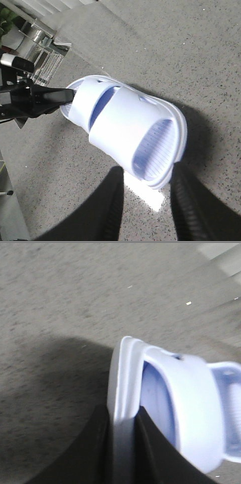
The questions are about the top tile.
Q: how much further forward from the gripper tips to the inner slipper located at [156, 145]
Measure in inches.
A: about 6.4 inches
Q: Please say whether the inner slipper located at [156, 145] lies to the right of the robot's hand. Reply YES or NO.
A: YES
